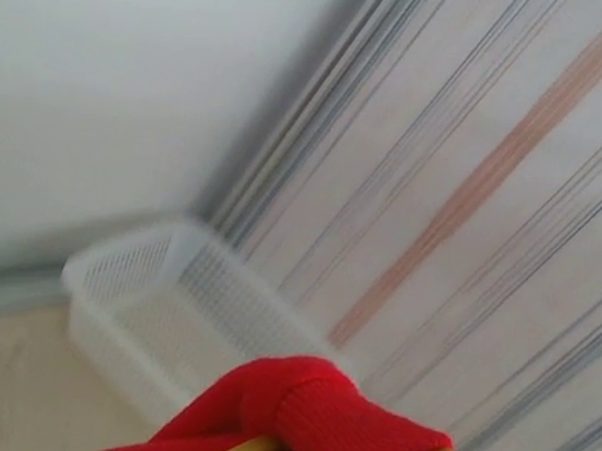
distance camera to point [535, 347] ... 70.9 cm.
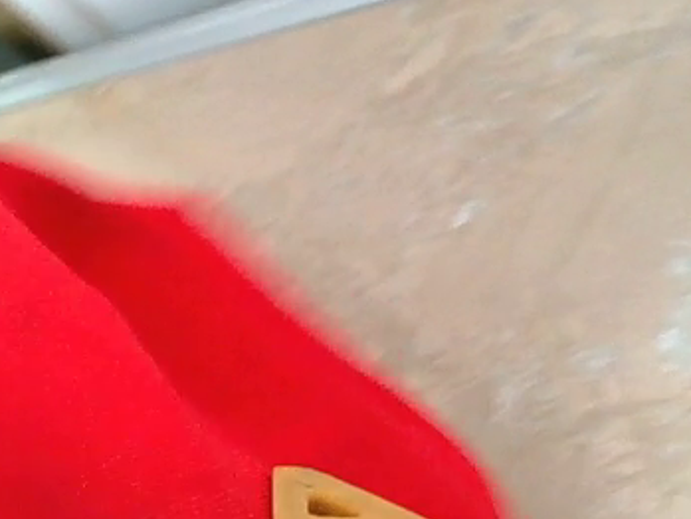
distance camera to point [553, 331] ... 36.9 cm.
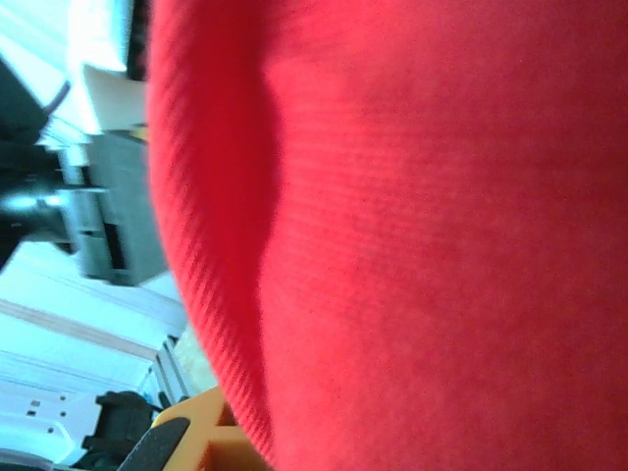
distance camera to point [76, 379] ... 73.8 cm.
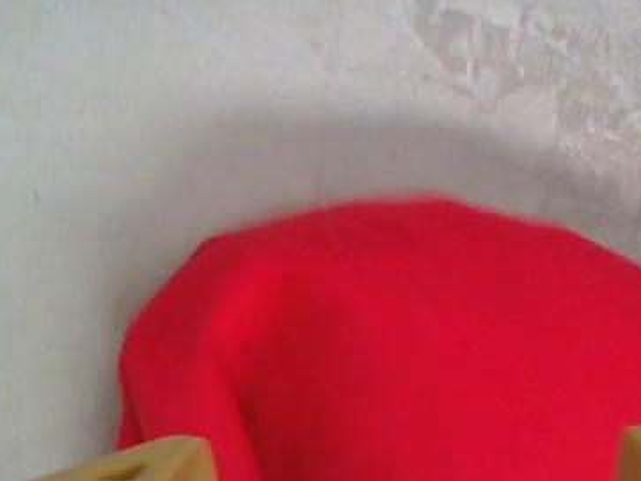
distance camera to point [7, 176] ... 20.6 cm.
